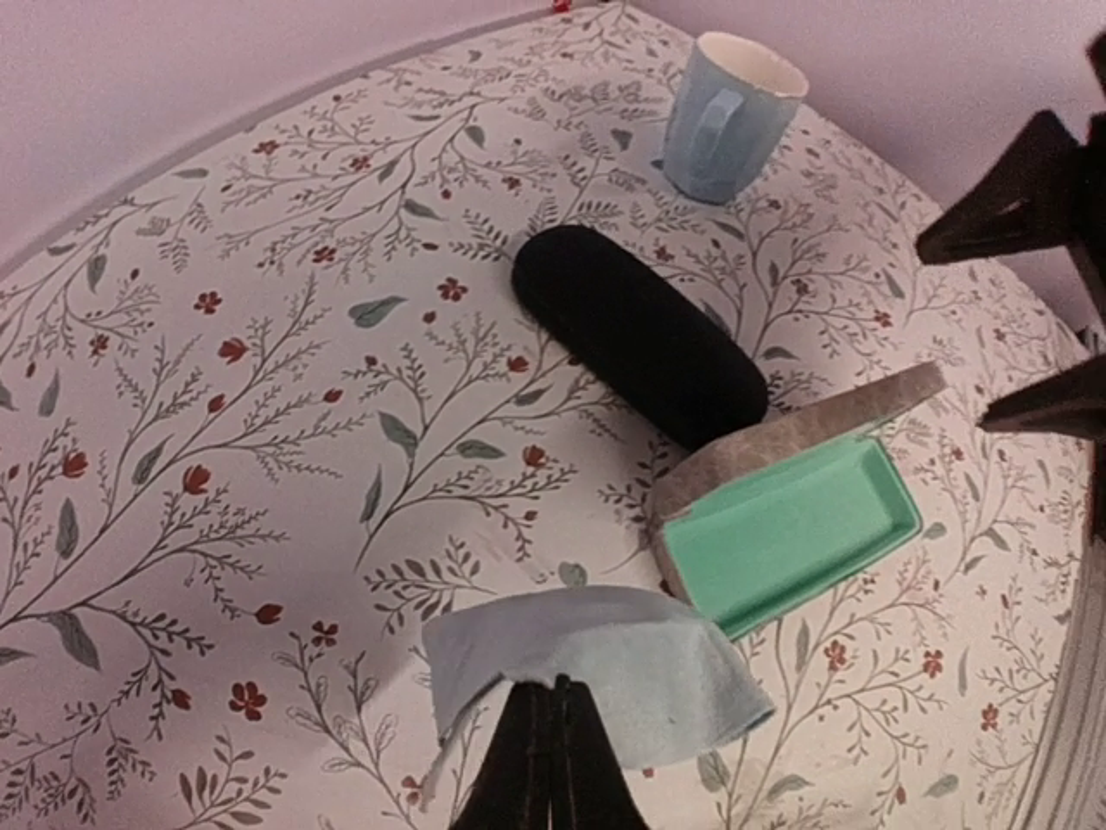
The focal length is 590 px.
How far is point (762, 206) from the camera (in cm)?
42.9
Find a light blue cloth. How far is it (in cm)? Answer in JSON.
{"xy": [597, 664], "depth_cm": 9.7}
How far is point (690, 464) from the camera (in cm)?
22.3
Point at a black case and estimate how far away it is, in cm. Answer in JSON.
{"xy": [640, 338], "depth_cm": 28.8}
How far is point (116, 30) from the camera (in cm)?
25.6
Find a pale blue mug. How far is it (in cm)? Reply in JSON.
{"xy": [730, 113], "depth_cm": 31.1}
